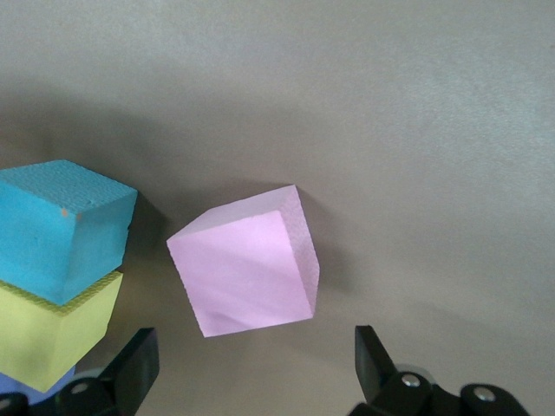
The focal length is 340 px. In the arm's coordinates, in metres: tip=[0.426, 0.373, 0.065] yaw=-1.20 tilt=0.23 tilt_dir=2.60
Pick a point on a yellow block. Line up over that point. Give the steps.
Yellow block: at (45, 335)
Spot straight below the gripper: (258, 328)
Error right in the picture ≈ -0.131 m
Error up in the picture ≈ -0.021 m
Picture right, in the arm's axes = (cos(yaw), sin(yaw)) = (cos(-1.20), sin(-1.20)) = (0.362, -0.932)
Picture up, in the arm's axes = (-sin(yaw), cos(yaw)) = (0.932, 0.362)
Move = error right × picture right + error up × picture up = -0.131 × (0.362, -0.932) + (-0.021) × (0.932, 0.362) = (-0.067, 0.114) m
Goal = tip + move = (0.426, 0.373) + (-0.067, 0.114) = (0.359, 0.487) m
Distance to move = √((-0.067)² + 0.114²) = 0.132 m
Lined up already (within 0.02 m)? 0.132 ≥ 0.02, so no
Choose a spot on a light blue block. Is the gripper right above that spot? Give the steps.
Light blue block: at (66, 216)
Spot straight below the gripper: (258, 328)
Error right in the picture ≈ -0.102 m
Error up in the picture ≈ 0.053 m
Picture right, in the arm's axes = (cos(yaw), sin(yaw)) = (cos(-1.20), sin(-1.20)) = (0.362, -0.932)
Picture up, in the arm's axes = (-sin(yaw), cos(yaw)) = (0.932, 0.362)
Move = error right × picture right + error up × picture up = -0.102 × (0.362, -0.932) + 0.053 × (0.932, 0.362) = (0.012, 0.114) m
Goal = tip + move = (0.426, 0.373) + (0.012, 0.114) = (0.438, 0.487) m
Distance to move = √(0.012² + 0.114²) = 0.115 m
Lined up (within 0.02 m)? 0.115 ≥ 0.02, so no
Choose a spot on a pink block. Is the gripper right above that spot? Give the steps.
Pink block: at (245, 260)
Spot straight below the gripper: (258, 328)
Error right in the picture ≈ -0.005 m
Error up in the picture ≈ 0.036 m
Picture right, in the arm's axes = (cos(yaw), sin(yaw)) = (cos(-1.20), sin(-1.20)) = (0.362, -0.932)
Picture up, in the arm's axes = (-sin(yaw), cos(yaw)) = (0.932, 0.362)
Move = error right × picture right + error up × picture up = -0.005 × (0.362, -0.932) + 0.036 × (0.932, 0.362) = (0.032, 0.018) m
Goal = tip + move = (0.426, 0.373) + (0.032, 0.018) = (0.458, 0.391) m
Distance to move = √(0.032² + 0.018²) = 0.037 m
Lined up (within 0.02 m)? 0.037 ≥ 0.02, so no
